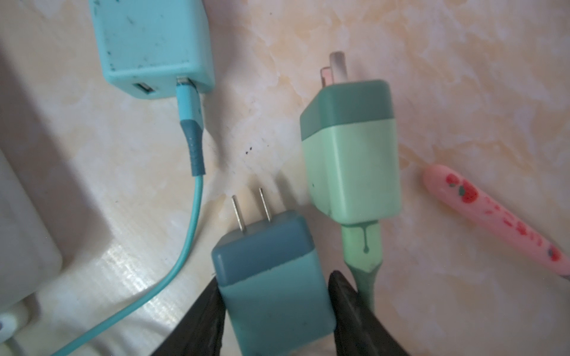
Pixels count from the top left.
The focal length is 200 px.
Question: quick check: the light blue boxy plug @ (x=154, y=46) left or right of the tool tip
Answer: Horizontally, the light blue boxy plug @ (x=154, y=46) is offset from the gripper to the left.

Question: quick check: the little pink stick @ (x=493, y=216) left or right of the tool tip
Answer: Horizontally, the little pink stick @ (x=493, y=216) is offset from the gripper to the right.

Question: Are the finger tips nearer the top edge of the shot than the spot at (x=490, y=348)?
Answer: Yes.

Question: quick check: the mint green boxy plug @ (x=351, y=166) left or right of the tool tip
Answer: Horizontally, the mint green boxy plug @ (x=351, y=166) is offset from the gripper to the right.

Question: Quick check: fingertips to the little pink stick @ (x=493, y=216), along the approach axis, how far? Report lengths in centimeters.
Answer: In the gripper's forward direction, the gap from the tips to the little pink stick @ (x=493, y=216) measures 1.9 cm.

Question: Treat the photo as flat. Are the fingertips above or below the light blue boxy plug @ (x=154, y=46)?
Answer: The fingertips appear below the light blue boxy plug @ (x=154, y=46) in the photo.

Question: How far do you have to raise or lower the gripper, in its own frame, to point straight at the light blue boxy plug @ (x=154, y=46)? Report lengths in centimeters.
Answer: The up/down offset of the light blue boxy plug @ (x=154, y=46) from the tool axis, in the end effector's frame, is 9.4 cm up.

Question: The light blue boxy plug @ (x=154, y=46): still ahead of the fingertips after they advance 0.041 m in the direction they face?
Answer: No

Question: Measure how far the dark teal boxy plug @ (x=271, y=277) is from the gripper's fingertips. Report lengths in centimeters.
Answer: The straight-line distance between the gripper tips and the dark teal boxy plug @ (x=271, y=277) is 2.1 cm.

